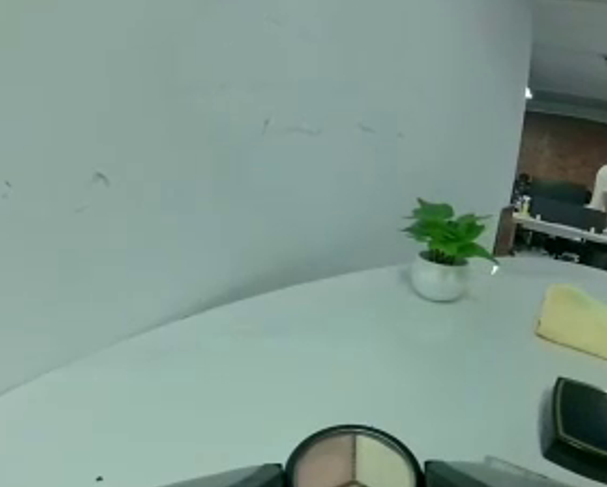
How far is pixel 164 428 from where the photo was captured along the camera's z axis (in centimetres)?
15.9

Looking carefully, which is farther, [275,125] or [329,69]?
[329,69]

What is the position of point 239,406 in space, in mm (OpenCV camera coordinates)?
(-41, 94, 176)

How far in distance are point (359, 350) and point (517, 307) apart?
0.208 meters

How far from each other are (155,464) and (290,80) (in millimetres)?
345

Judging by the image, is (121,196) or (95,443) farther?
(121,196)

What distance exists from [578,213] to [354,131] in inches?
134.43

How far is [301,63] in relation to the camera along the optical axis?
1.116ft

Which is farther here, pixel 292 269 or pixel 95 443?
pixel 292 269

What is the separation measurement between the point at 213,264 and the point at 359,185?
248 millimetres

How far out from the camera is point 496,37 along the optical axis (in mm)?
884

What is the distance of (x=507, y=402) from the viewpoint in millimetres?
165

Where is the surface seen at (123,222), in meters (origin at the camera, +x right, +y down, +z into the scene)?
(-0.134, -0.020, 0.237)

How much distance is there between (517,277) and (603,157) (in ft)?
17.491

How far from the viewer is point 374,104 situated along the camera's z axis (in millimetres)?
452

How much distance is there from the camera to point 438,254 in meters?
0.296

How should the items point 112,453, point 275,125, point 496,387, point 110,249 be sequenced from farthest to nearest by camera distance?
point 275,125 > point 110,249 > point 496,387 > point 112,453

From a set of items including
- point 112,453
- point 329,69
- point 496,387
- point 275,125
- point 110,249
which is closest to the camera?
point 112,453

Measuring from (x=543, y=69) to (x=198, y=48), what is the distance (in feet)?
17.077

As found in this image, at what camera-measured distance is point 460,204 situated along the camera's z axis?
857 mm

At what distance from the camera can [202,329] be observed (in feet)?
0.869

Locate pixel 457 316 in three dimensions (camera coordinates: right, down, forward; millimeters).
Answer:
(150, 68, 286)

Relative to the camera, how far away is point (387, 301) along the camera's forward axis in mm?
319
